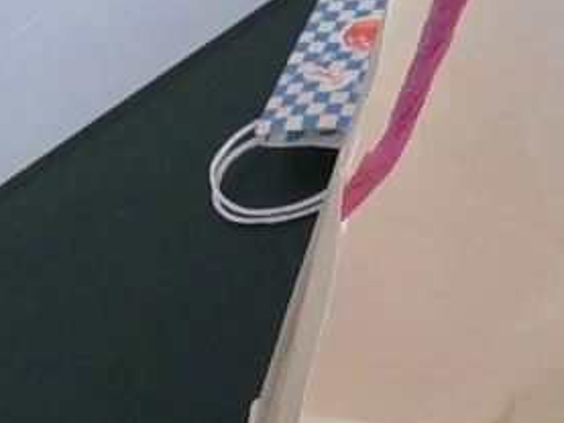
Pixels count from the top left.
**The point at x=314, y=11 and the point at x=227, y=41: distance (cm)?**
About 8.4 cm, straight-line.

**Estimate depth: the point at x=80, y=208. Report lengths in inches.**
Looks like 22.9 in.

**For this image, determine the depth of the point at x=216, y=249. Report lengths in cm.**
I'd estimate 52.4 cm.

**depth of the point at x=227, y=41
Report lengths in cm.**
Looks like 65.6 cm.

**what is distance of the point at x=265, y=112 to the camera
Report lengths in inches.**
I'd say 21.3 in.

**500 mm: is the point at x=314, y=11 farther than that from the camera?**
Yes.

